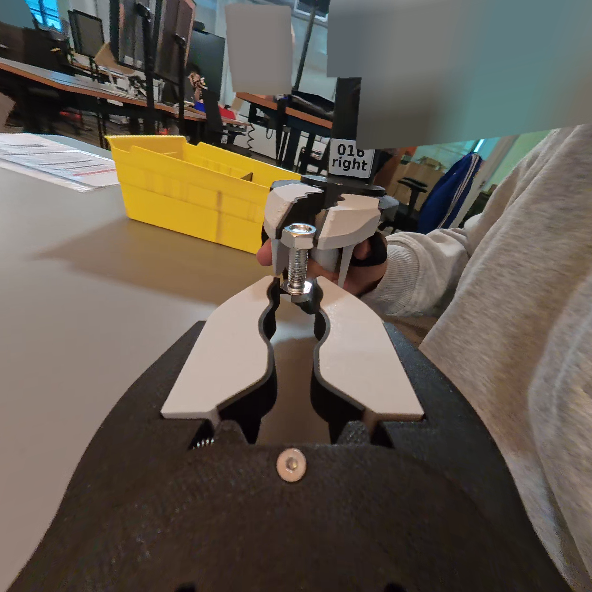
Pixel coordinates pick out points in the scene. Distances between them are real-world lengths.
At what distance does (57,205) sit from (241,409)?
1.470ft

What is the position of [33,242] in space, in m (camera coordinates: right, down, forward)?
(-0.283, -0.058, 0.268)

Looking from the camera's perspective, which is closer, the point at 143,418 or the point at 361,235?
the point at 143,418

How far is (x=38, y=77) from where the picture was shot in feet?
4.814

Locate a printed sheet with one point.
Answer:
(48,160)

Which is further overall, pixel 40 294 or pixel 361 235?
pixel 40 294

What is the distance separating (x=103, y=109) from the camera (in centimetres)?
184.8

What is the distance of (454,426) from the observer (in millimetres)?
60

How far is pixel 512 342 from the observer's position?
0.183 m

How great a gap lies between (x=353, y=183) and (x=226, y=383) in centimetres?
19.7

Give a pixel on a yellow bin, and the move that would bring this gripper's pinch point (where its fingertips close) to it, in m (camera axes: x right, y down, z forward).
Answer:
(192, 198), offset (-0.139, -0.123, 0.193)

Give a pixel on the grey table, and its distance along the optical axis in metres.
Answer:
[80, 304], 0.218 metres

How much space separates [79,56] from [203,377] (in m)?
4.849

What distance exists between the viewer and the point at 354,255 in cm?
17.6

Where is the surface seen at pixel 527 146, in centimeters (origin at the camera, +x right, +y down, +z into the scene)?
(316.9, -204.1, 340.1)

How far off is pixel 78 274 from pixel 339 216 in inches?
10.60

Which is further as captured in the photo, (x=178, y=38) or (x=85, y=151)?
(x=178, y=38)

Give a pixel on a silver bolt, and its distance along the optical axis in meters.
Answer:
[298,262], 0.126 meters

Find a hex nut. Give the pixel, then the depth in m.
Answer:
[299, 288], 0.135 m

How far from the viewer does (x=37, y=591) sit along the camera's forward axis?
1.53 inches

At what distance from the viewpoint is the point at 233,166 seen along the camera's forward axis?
493 mm

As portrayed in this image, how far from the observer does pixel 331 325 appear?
0.092 metres
